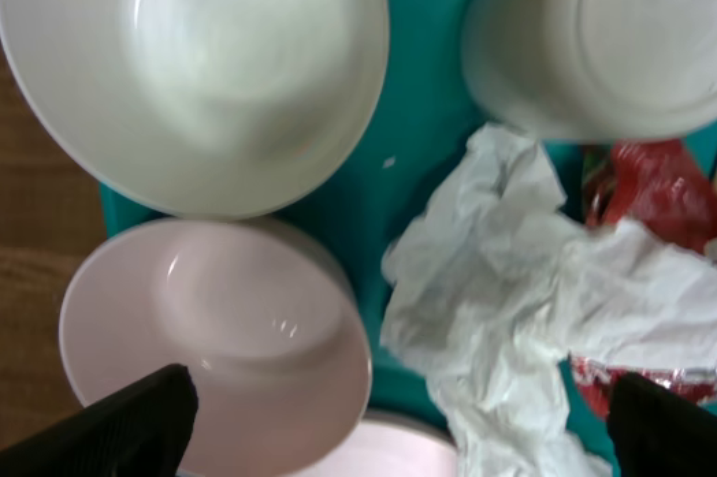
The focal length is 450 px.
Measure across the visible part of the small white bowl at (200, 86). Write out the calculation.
Actual span ≈ 10.9 cm
Opposite edges: (28, 101), (376, 101)
Span in the image = 376 - 28 = 348 px
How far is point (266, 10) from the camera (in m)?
0.172
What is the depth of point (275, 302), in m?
0.206
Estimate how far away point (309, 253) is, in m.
0.170
